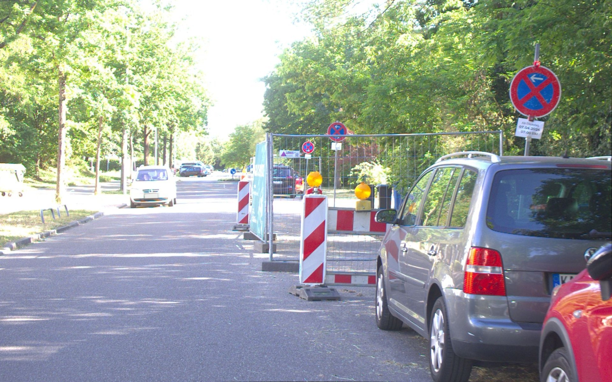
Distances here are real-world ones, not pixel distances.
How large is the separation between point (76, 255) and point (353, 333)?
33.1 ft

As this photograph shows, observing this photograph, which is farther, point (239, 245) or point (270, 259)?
point (239, 245)

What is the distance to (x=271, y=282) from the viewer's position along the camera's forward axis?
14.5 m

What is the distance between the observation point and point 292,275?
50.7 feet

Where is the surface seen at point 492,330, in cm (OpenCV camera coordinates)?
(122, 92, 702)

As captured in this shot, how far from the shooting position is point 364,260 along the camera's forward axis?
18.4 m

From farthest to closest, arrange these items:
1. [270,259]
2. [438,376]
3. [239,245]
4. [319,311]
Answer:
[239,245] → [270,259] → [319,311] → [438,376]

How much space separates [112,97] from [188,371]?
42.4m

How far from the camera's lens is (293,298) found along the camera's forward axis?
42.1 ft

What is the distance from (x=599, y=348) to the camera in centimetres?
485

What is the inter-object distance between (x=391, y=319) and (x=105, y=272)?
22.6ft

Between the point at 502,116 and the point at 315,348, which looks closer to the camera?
the point at 315,348

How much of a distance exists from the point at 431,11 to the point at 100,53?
1465 cm

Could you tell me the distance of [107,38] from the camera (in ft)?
115

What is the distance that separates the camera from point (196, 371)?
8.15m

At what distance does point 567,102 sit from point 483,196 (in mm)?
5574

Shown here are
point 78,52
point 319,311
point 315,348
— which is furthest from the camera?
point 78,52

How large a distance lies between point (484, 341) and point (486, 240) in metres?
0.65

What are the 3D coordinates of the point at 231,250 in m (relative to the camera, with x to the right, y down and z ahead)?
(-1.29, 1.13, 19.55)

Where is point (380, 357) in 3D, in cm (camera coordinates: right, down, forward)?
(63, 139, 894)

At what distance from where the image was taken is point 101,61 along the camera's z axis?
40.0 m

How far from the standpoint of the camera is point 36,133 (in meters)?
71.5

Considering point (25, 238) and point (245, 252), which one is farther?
point (25, 238)
